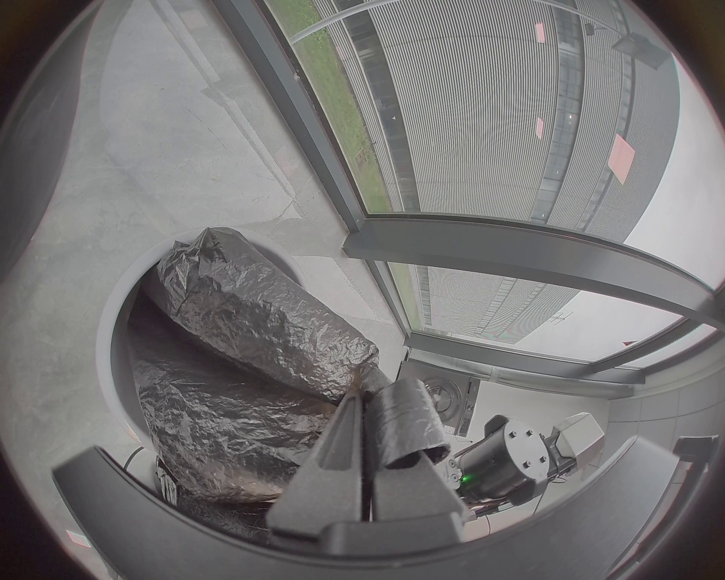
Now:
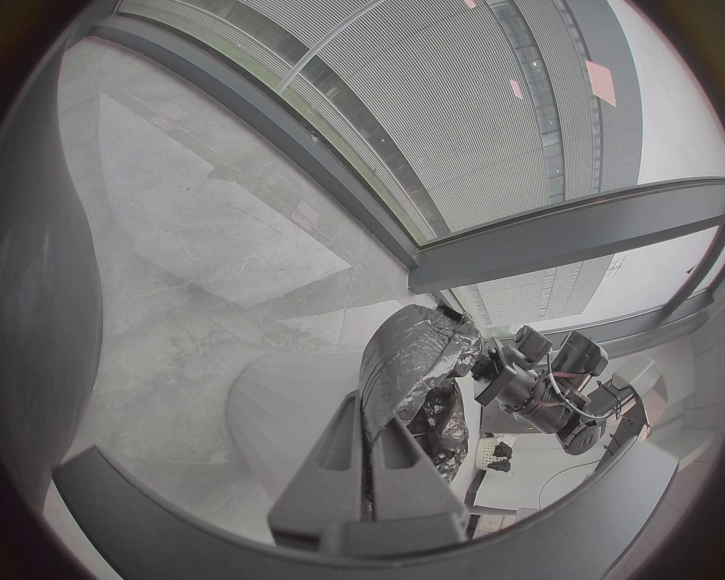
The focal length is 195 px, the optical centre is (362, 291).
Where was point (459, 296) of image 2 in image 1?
[400, 281]
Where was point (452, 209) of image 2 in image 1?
[406, 187]
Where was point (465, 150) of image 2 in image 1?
[432, 133]
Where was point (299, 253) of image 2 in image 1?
[236, 171]
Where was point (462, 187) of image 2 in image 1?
[420, 168]
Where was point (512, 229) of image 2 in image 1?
[456, 226]
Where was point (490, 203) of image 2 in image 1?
[443, 194]
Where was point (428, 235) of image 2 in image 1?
[378, 206]
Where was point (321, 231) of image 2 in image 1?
[267, 160]
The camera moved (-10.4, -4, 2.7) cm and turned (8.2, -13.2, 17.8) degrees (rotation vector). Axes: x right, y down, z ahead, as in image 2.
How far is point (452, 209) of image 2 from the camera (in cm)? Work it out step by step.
Same point in image 1: (406, 187)
Lens distortion: too large to triangulate
Depth by eye ≈ 53.3 cm
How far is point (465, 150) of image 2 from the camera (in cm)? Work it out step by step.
Same point in image 1: (432, 133)
Lens distortion: too large to triangulate
Depth by eye ≈ 36.5 cm
